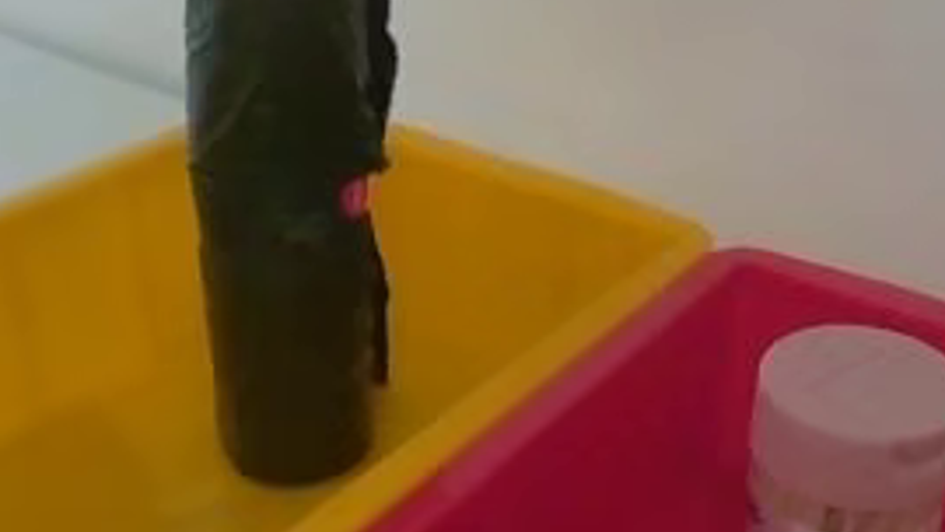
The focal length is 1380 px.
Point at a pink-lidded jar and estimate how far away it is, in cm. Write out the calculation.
Pixel: (859, 404)
Edges: (753, 461), (944, 504)
Size in the image = sqrt((944 - 753)^2 + (504 - 461)^2) = 196 px
True size ≈ 4.6 cm
Depth = focal length * true size / size in the image = 1380 * 4.6 / 196 = 32.4 cm
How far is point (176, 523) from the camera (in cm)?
39.0
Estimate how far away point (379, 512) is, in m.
0.29
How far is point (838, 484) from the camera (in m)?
0.31
